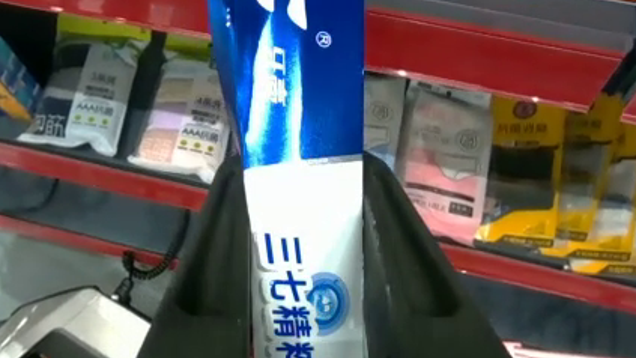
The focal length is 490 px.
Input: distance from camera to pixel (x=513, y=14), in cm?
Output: 29.7 cm.
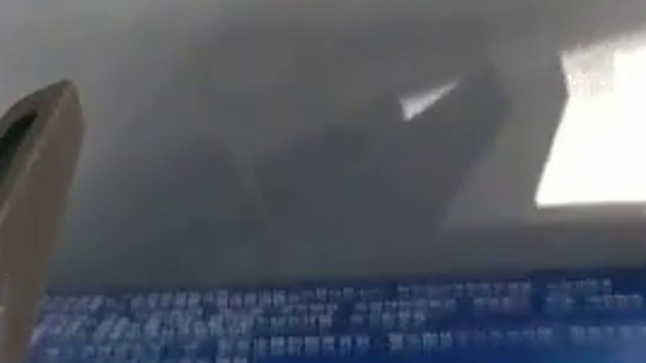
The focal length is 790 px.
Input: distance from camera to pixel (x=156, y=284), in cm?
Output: 17.3 cm.
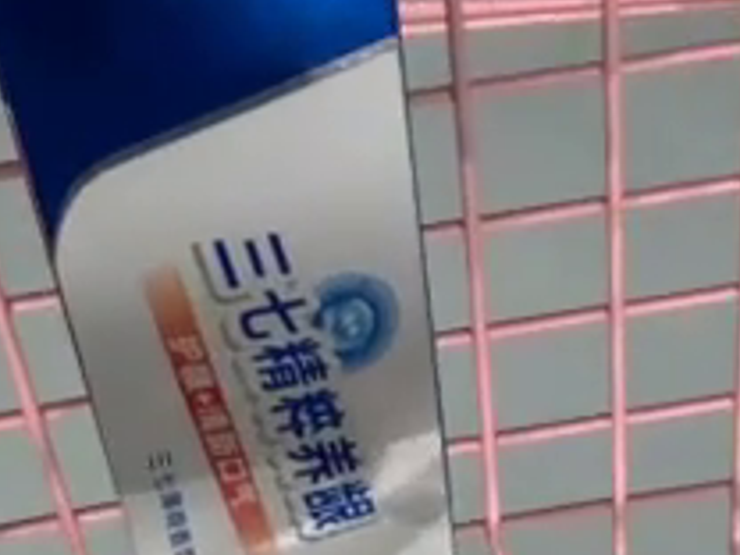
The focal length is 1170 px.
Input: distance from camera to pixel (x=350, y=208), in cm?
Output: 12.2 cm.
